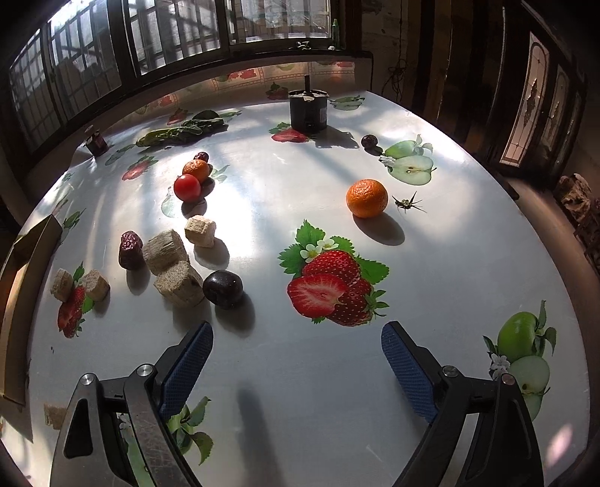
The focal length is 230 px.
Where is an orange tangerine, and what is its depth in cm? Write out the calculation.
Position in the image: (366, 198)
Endpoints: (355, 181), (378, 215)
Span in pixels = sqrt((378 - 355)**2 + (215 - 181)**2) = 41 px
Actual span ~ 3.3 cm
Distance from the camera = focal length * actual span / span in pixels = 230 * 3.3 / 41 = 18.5 cm
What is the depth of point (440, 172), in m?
0.208
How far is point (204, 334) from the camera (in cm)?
10.1
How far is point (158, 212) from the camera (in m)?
0.218
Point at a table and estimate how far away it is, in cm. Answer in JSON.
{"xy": [300, 180], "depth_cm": 23.1}
